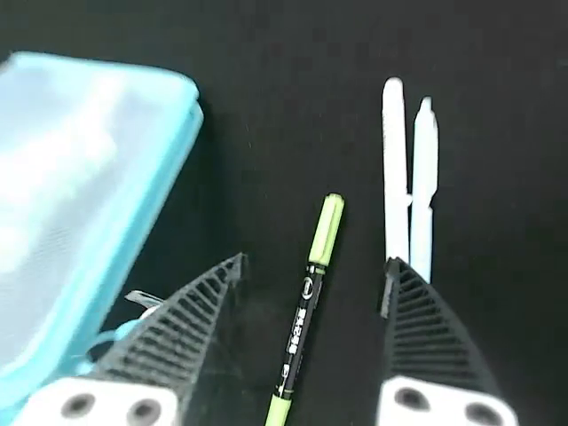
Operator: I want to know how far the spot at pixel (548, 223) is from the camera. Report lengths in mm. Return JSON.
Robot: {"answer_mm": 231}
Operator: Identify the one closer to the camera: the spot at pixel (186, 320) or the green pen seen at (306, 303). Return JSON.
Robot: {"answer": "spot at pixel (186, 320)"}
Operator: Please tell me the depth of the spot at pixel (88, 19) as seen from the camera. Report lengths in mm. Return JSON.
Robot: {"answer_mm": 290}
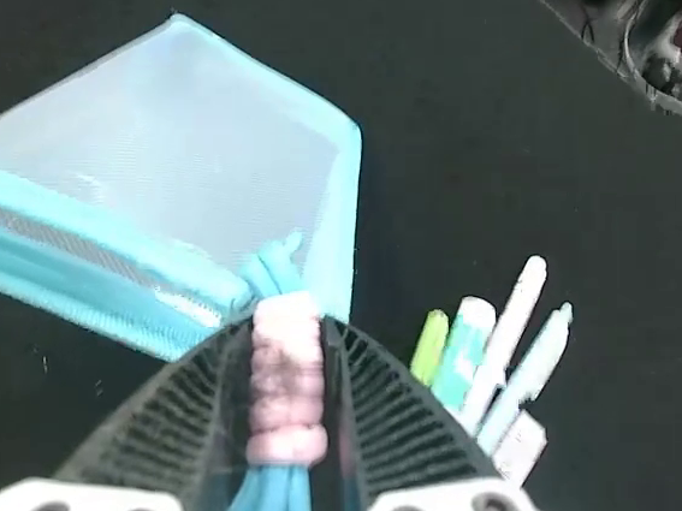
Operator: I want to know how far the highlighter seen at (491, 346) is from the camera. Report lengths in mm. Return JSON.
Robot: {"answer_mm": 311}
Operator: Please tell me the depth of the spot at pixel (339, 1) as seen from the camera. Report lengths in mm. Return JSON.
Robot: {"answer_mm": 358}
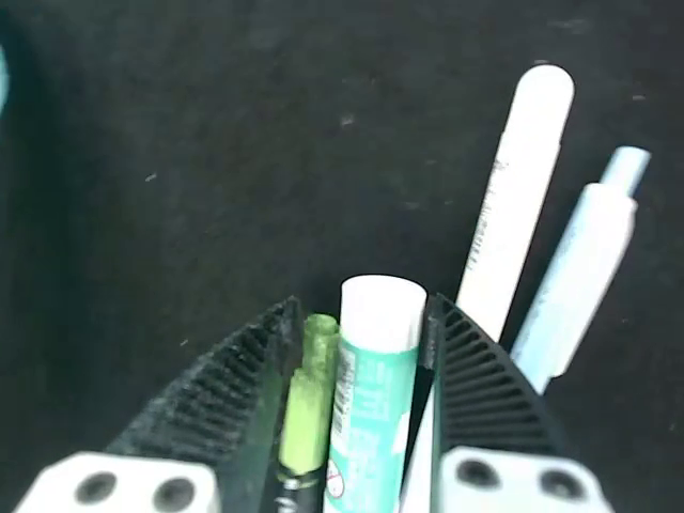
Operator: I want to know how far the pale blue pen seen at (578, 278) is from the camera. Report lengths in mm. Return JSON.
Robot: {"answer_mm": 117}
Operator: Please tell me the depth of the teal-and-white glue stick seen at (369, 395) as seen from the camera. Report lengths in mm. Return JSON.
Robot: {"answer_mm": 114}
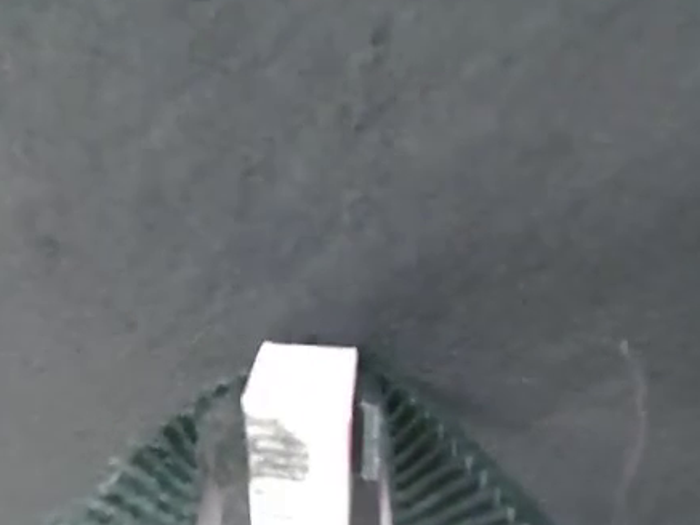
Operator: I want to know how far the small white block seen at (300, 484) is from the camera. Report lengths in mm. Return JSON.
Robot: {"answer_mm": 120}
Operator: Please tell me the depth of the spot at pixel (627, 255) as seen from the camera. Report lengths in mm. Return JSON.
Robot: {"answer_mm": 103}
